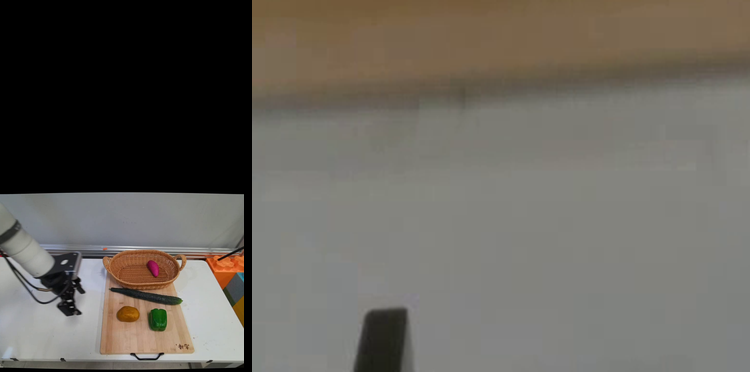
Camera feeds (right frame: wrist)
**Estimate how far from the lens the point at (348,292) is.**
12.7 inches or so.

**How long would a straight line from the point at (432,298) to the point at (548,12) be?**
Close to 3.4 inches.

**In this picture, how far from the camera is the point at (528,12)?**
Roughly 12.8 inches.

